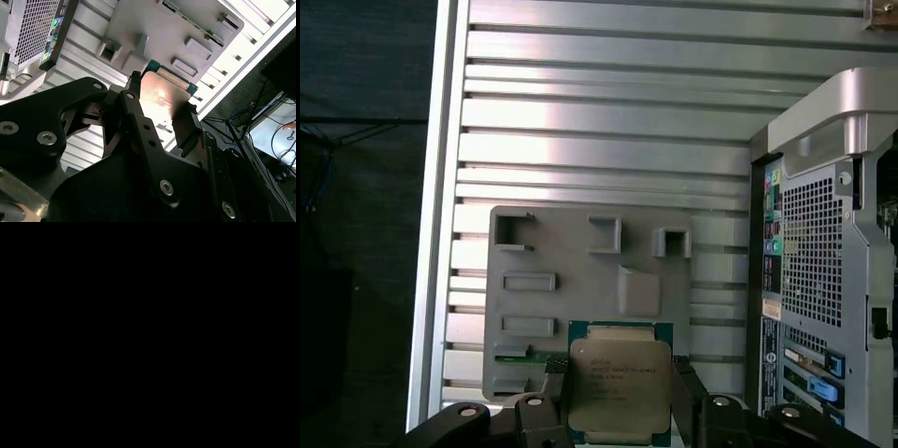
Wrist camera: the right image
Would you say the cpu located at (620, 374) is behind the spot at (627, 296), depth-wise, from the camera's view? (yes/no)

No

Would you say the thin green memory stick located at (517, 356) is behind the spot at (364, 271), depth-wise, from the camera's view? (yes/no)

No

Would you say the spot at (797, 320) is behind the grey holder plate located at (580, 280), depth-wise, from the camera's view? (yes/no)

No

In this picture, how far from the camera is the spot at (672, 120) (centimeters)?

The spot at (672, 120) sits about 41.5 cm away.

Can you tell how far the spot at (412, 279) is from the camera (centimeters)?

Roughly 122.6 cm.

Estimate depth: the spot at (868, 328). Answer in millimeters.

It's 234 mm away.

